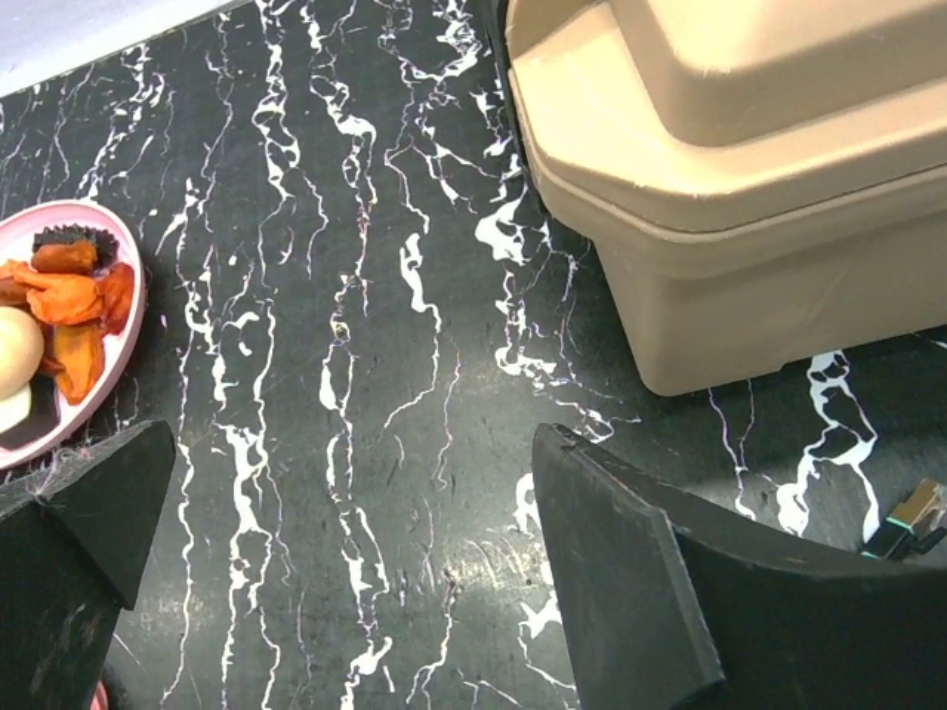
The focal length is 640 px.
Query: On a centred gripper, which side is a bumper pad against the large tan toolbox located at (764, 136) least needed, left or right? Return JSON.
Result: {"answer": "left"}
Query: Which image direction, right or left, takes a centred tool toward the large tan toolbox located at (764, 136)? Return JSON.
Result: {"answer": "right"}
